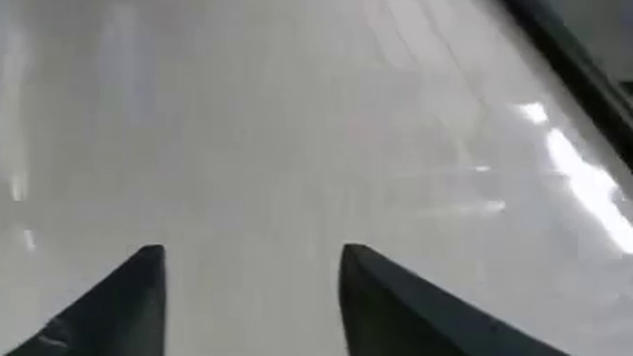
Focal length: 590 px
- depth to the spot at (436, 108): 415 millimetres.
- farther target (the spot at (234, 305), the spot at (331, 86)): The spot at (331, 86).
- distance camera to the spot at (356, 238): 328 millimetres.
- the spot at (234, 305) / the spot at (449, 282) distance: 115 millimetres.
- farther object (the spot at (449, 282) | the spot at (489, 26)): The spot at (489, 26).
- the spot at (219, 110) camera distance: 365 millimetres.
- distance from the spot at (331, 86) to the spot at (489, 26): 167 millimetres.
